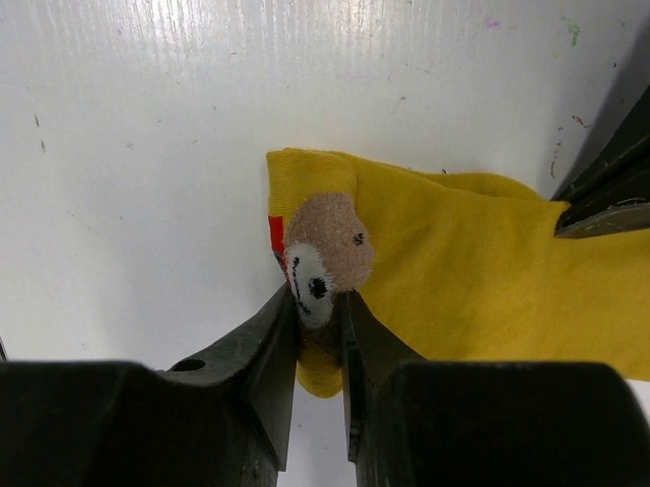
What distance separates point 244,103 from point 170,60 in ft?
0.086

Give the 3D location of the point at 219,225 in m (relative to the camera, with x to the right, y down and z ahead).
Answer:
(-0.041, -0.006, 0.145)

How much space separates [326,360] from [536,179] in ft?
0.346

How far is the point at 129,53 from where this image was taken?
12.4 cm

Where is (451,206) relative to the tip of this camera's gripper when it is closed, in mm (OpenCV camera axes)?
(50, -32, 2)

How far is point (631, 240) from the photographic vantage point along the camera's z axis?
0.532 feet

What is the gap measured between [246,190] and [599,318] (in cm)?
16.0

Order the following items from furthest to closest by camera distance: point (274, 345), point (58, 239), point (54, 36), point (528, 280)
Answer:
point (528, 280) > point (58, 239) > point (54, 36) > point (274, 345)

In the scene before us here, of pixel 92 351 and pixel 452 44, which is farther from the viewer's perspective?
pixel 92 351

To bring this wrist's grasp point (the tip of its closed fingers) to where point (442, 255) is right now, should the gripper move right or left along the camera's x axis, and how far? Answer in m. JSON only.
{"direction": "right", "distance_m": 0.049}

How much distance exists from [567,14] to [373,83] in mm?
71

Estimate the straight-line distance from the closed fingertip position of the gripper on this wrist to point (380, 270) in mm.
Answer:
26

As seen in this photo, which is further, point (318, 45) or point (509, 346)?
point (509, 346)

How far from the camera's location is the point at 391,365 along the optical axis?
7.5cm

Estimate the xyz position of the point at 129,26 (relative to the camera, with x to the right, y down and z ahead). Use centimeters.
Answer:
(-6.3, -6.6, 12.2)

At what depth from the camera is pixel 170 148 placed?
0.442 ft

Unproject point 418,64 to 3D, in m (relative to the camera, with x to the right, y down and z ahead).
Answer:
(0.029, -0.060, 0.135)

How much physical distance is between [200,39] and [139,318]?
4.08 inches

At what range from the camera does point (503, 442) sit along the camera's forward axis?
3.0 centimetres

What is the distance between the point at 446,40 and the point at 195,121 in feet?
0.291

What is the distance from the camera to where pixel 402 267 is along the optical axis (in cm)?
15.8

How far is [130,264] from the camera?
0.480 ft

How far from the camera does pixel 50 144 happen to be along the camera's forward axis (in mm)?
130

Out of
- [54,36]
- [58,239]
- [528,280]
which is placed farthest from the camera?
[528,280]

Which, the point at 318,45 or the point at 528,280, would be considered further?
the point at 528,280

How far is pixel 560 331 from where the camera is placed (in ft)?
0.574

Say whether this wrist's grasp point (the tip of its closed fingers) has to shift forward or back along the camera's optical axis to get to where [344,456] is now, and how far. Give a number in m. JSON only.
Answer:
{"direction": "forward", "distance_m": 0.040}
